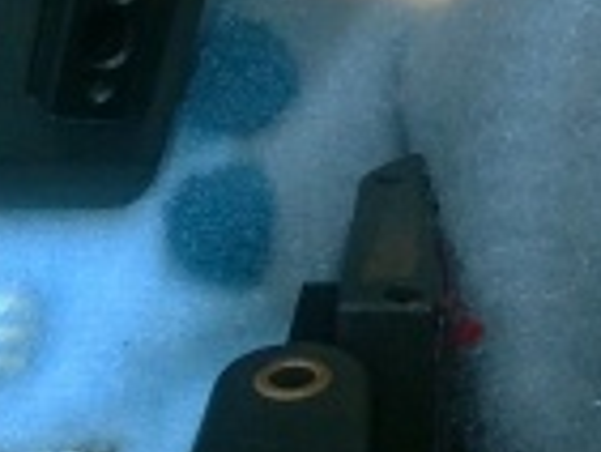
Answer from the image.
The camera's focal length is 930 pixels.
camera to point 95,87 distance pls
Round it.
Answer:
4in
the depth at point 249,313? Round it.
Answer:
4in
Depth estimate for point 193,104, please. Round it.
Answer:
4in
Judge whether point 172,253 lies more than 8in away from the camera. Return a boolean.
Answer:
false
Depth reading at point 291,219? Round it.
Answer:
4in
